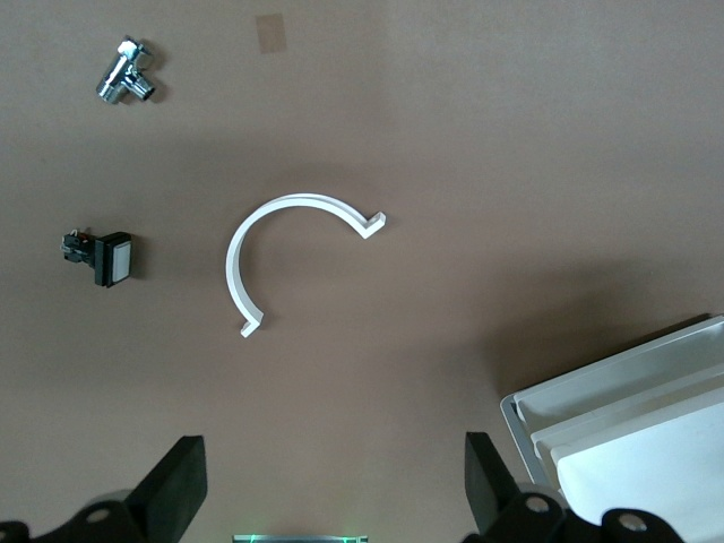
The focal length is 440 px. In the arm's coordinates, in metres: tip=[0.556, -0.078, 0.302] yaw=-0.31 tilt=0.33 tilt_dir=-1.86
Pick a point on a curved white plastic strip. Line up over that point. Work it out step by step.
Curved white plastic strip: pixel (365, 226)
Where the gripper would land: (351, 223)
Offset right in the image: about 0.013 m
Offset up in the image: about -0.004 m
Image right, in the arm's axes = (cos(yaw), sin(yaw)) = (cos(-0.31), sin(-0.31)) = (0.952, -0.305)
Image up, in the arm's axes = (-sin(yaw), cos(yaw)) = (0.305, 0.952)
Move = offset right * image right + offset up * image up = 0.013 * (0.952, -0.305) + (-0.004) * (0.305, 0.952) = (0.011, -0.008) m
New position = tip + move = (0.556, -0.078) + (0.011, -0.008) = (0.567, -0.086) m
Distance to move = sqrt(0.011^2 + (-0.008)^2) = 0.014 m
Lined up before the move (within 0.02 m)? 0.014 < 0.02, so yes
